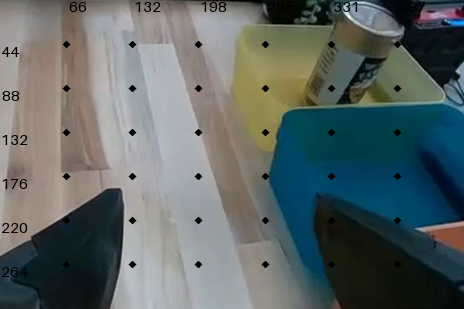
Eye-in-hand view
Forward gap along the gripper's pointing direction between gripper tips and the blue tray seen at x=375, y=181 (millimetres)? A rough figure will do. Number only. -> 251
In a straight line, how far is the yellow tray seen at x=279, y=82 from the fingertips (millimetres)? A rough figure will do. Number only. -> 374
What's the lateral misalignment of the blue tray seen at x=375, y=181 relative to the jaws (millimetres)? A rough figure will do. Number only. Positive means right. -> 177
